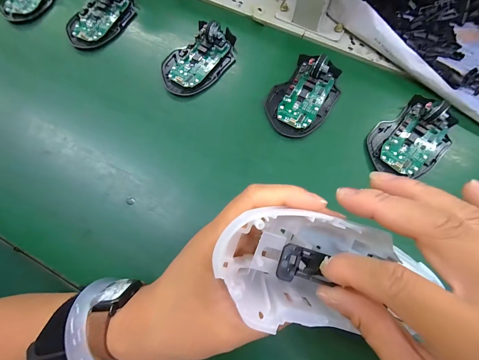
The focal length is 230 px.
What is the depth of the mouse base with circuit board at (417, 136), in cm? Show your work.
Opposite edges: (373, 165), (449, 106)
Real size: about 10.8 cm
Apparent size = sqrt((449 - 373)^2 + (165 - 106)^2) = 96 px
Distance from the camera = focal length * real size / apparent size = 230 * 10.8 / 96 = 25.9 cm
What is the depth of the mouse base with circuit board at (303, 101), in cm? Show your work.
Opposite edges: (332, 62), (275, 130)
Real size: about 10.6 cm
Apparent size = sqrt((332 - 275)^2 + (130 - 62)^2) = 89 px
Distance from the camera = focal length * real size / apparent size = 230 * 10.6 / 89 = 27.4 cm
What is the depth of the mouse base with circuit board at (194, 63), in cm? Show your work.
Opposite edges: (228, 28), (170, 93)
Real size: about 11.1 cm
Apparent size = sqrt((228 - 170)^2 + (93 - 28)^2) = 87 px
Distance from the camera = focal length * real size / apparent size = 230 * 11.1 / 87 = 29.3 cm
